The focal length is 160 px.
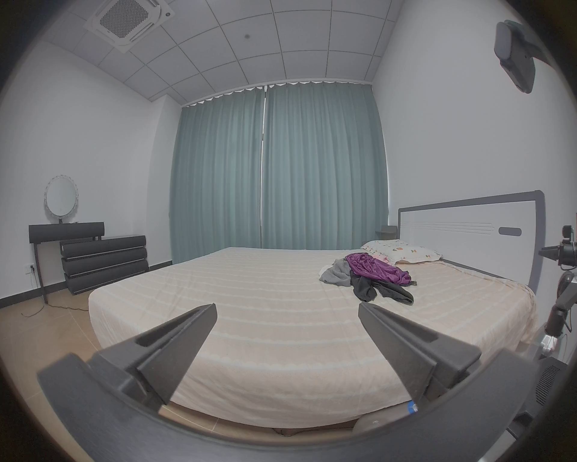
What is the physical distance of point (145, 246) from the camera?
1.803m

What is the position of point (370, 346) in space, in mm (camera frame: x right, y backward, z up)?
(202, -300, -282)

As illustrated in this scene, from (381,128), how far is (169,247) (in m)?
3.815

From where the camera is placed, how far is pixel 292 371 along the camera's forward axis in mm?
257

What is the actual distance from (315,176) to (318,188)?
0.153 meters

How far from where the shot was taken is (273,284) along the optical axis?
2.367 feet

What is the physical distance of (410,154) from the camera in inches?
49.06

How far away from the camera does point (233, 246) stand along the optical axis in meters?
2.129

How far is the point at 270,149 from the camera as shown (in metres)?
1.970

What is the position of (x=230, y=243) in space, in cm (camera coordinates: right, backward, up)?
(-82.0, -213.4, -17.3)

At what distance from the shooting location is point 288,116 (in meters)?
1.908

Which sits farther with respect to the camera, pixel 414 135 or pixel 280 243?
pixel 280 243

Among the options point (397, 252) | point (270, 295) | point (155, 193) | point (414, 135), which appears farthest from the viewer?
point (155, 193)

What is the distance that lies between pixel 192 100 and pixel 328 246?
3.404 m

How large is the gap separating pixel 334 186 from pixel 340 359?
190.7 centimetres

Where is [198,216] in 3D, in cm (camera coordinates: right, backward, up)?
(-136.4, -217.1, 22.2)

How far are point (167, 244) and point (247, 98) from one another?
8.928 feet

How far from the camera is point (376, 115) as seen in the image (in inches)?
68.94

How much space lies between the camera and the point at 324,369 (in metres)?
0.256

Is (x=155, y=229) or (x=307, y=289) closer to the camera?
(x=307, y=289)

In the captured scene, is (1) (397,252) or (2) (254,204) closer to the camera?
(1) (397,252)

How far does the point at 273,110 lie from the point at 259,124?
299 millimetres

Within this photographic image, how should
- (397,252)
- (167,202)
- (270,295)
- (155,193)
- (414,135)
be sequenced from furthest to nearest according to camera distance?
1. (167,202)
2. (155,193)
3. (414,135)
4. (397,252)
5. (270,295)
